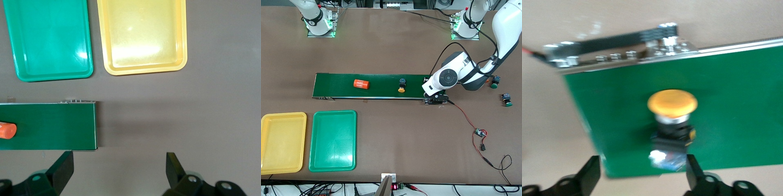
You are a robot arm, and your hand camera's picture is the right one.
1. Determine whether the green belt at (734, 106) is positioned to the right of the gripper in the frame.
yes
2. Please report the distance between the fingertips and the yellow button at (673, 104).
67 mm
